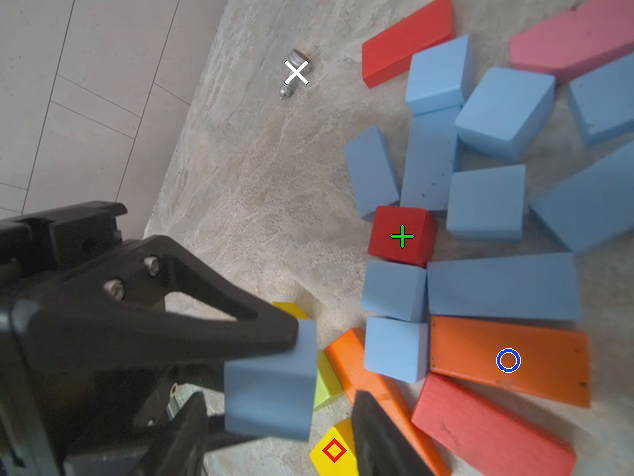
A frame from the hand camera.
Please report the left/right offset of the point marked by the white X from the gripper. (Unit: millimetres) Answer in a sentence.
Taken left-right from the claw, the point marked by the white X is located 15 mm to the right.
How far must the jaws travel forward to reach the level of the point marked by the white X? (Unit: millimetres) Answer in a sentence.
Ignoring sideways offset, the point marked by the white X is ahead of the fingertips along the approach axis by 266 mm.
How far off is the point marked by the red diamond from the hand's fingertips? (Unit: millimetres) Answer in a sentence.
Measured from the fingertips, the point marked by the red diamond is 109 mm away.
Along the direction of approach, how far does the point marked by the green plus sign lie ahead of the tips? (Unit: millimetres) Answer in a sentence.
Along the tool axis, the point marked by the green plus sign sits beyond the tool tip by 89 mm.
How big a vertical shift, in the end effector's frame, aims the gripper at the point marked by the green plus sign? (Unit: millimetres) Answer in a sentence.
For the arm to point straight at the point marked by the green plus sign, its up/down shift in the gripper's own frame is 19 mm up.
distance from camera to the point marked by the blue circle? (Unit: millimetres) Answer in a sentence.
From the viewpoint of this photo, the point marked by the blue circle is 134 mm away.
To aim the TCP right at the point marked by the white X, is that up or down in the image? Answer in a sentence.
In the gripper's camera frame, the direction toward the point marked by the white X is up.
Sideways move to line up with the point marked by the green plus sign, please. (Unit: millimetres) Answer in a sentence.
The lateral offset of the point marked by the green plus sign from the gripper fingertips is 73 mm to the right.
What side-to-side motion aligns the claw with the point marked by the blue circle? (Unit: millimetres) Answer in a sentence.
The side offset from the fingertips to the point marked by the blue circle works out to 112 mm to the right.
